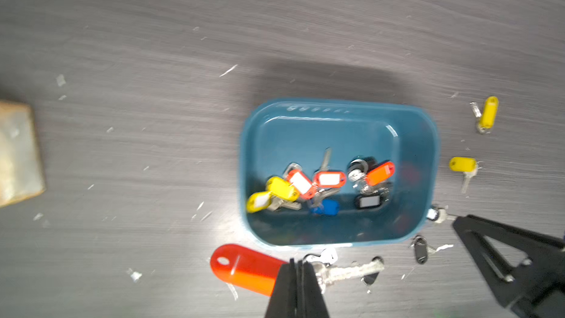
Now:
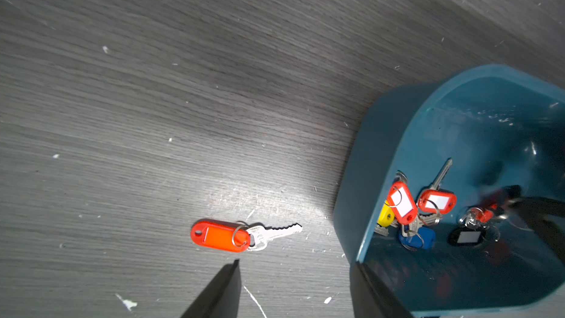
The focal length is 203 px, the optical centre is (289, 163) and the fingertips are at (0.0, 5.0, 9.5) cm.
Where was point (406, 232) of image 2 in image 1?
[312, 204]
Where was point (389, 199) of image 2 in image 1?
[290, 182]
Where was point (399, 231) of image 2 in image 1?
[307, 204]
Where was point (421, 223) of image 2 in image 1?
[323, 196]
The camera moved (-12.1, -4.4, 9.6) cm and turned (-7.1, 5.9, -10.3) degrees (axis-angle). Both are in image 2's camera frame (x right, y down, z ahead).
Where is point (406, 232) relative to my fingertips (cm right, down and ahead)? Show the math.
In image 1: (312, 204)
Lens distortion: small
Corrected for the turn = (312, 204) rotated by (7.1, -5.9, 10.3) degrees = (286, 180)
Shift in x = 286 − 406 = -120 px
Pixels from centre = 286 − 289 = -3 px
Depth = (focal length × move right − pixels from centre × move ahead) / shift = (203 × (-12.1) − (-3) × 9.6) / (-120) = (-2456.3 − (-28.8)) / (-120) = -2427.5 / (-120) = 20.2 cm
Right of the camera ≈ 11.7 cm
Down from the camera ≈ 6.5 cm
Offset = (right, down, depth) − fingertips = (11.7, 6.5, 20.2) − (0.0, 5.0, 9.5) = (11.7, 1.5, 10.7) cm
If I closed now, would that point be between the fingertips? no
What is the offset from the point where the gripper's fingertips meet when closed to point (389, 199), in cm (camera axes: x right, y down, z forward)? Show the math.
In image 1: (290, 182)
Lens distortion: small
Corrected for the turn = (290, 182) rotated by (7.1, -5.9, 10.3) degrees = (268, 155)
Shift in x = 268 − 389 = -121 px
Pixels from centre = 268 − 289 = -21 px
Depth = (focal length × move right − pixels from centre × move ahead) / shift = (203 × (-12.1) − (-21) × 9.6) / (-121) = (-2456.3 − (-201.6)) / (-121) = -2254.7 / (-121) = 18.6 cm
Right of the camera ≈ 9.3 cm
Down from the camera ≈ 3.1 cm
Offset = (right, down, depth) − fingertips = (9.3, 3.1, 18.6) − (0.0, 5.0, 9.5) = (9.3, -1.9, 9.1) cm
If I closed now, would that point be between the fingertips? no
